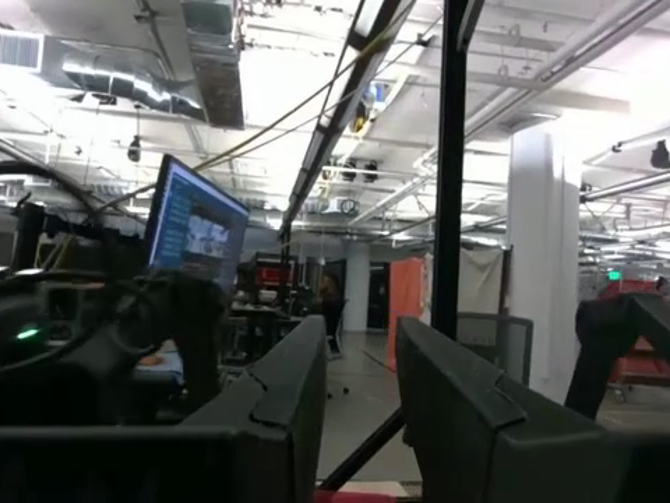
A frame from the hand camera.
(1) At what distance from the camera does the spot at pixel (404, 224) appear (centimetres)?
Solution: 604 centimetres
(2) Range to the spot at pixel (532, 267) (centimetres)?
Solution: 439 centimetres
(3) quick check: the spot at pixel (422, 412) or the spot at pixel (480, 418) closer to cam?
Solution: the spot at pixel (480, 418)
